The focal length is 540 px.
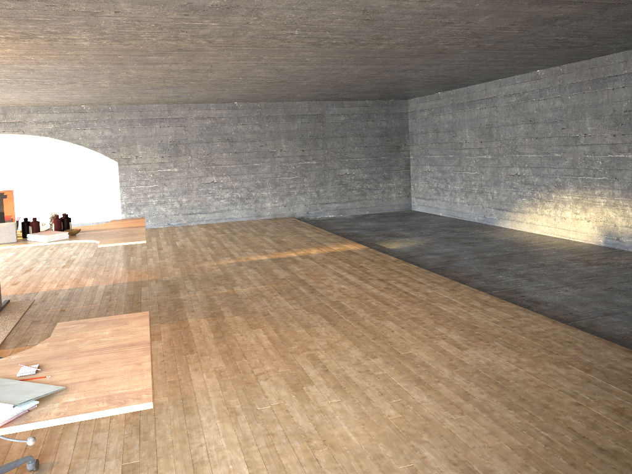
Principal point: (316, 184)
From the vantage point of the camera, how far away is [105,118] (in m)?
10.8

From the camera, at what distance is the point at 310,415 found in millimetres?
2940

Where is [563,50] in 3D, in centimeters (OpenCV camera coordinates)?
(305, -165, 671)

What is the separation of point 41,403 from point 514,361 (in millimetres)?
2910

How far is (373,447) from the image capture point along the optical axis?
2591 millimetres

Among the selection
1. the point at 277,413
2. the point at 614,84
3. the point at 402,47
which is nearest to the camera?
the point at 277,413

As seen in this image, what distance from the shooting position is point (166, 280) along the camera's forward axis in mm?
6328

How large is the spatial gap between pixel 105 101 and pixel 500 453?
30.7 ft

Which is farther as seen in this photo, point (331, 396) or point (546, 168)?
point (546, 168)

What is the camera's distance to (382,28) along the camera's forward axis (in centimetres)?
499

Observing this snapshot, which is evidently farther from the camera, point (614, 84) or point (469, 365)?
point (614, 84)

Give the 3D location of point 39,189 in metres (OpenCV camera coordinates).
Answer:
(-5.47, 0.11, 10.78)

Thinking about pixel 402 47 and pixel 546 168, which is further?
pixel 546 168

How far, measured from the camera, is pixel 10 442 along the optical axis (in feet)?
9.17

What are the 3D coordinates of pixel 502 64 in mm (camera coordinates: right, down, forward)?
(2623, -1686, 7680)

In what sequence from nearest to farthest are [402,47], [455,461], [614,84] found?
1. [455,461]
2. [402,47]
3. [614,84]

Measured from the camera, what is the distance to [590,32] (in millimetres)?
5655

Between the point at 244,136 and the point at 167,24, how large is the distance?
717 centimetres

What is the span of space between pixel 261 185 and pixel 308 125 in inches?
66.1

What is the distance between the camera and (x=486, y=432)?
2.68m

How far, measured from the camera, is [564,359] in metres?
3.53

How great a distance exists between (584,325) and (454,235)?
465cm

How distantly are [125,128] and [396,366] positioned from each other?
8861 millimetres
